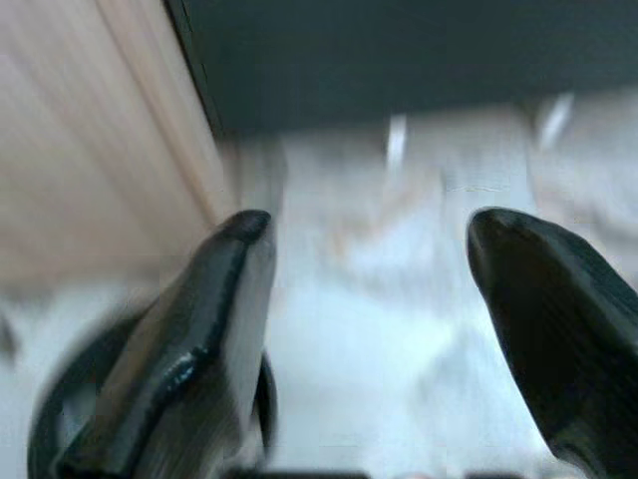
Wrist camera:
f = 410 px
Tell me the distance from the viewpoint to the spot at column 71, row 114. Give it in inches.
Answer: 18.2 inches
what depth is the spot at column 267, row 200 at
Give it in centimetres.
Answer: 94.7 centimetres
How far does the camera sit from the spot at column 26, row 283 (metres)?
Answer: 0.788 metres
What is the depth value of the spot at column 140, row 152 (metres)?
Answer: 0.532 metres
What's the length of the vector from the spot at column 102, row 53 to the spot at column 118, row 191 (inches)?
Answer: 9.1 inches
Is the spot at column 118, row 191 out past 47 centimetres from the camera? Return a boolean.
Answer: true
